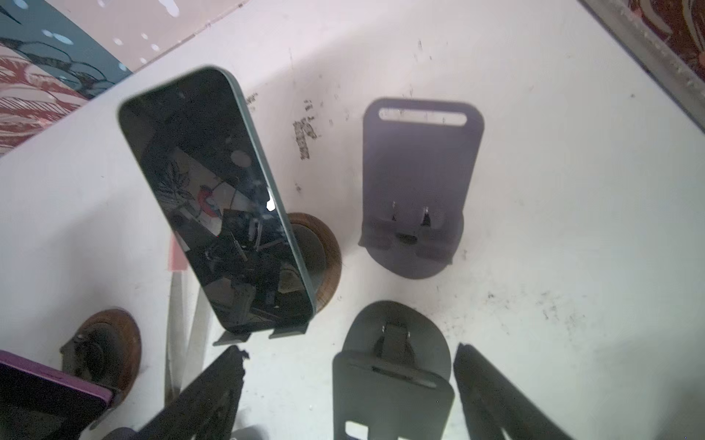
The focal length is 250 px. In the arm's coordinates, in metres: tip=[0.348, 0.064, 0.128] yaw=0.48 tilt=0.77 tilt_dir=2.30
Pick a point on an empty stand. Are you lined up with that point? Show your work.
Empty stand: at (393, 396)
Going straight down, the gripper lands at: (382, 321)
Error right in the image ≈ 0.012 m
Error up in the image ≈ -0.024 m
Image right, in the arm's axes = (cos(yaw), sin(yaw)) = (cos(0.48), sin(0.48)) = (0.887, 0.462)
Image up, in the arm's axes = (-sin(yaw), cos(yaw)) = (-0.462, 0.887)
Move = error right × image right + error up × image up = 0.012 × (0.887, 0.462) + (-0.024) × (-0.462, 0.887) = (0.022, -0.016) m
Target = tip + move = (0.348, 0.064) + (0.022, -0.016) = (0.370, 0.048) m
Length of the move = √(0.022² + (-0.016)²) = 0.027 m
Lined up (within 0.02 m)? 0.027 ≥ 0.02, so no
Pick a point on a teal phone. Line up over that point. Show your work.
Teal phone: at (217, 198)
Going straight down, the gripper lands at: (382, 321)
Error right in the image ≈ -0.078 m
Error up in the image ≈ 0.071 m
Image right, in the arm's axes = (cos(yaw), sin(yaw)) = (cos(0.48), sin(0.48)) = (0.887, 0.462)
Image up, in the arm's axes = (-sin(yaw), cos(yaw)) = (-0.462, 0.887)
Move = error right × image right + error up × image up = -0.078 × (0.887, 0.462) + 0.071 × (-0.462, 0.887) = (-0.102, 0.027) m
Target = tip + move = (0.348, 0.064) + (-0.102, 0.027) = (0.246, 0.091) m
Length of the move = √((-0.102)² + 0.027²) = 0.106 m
Lined up before the move (within 0.02 m)? 0.106 ≥ 0.02, so no
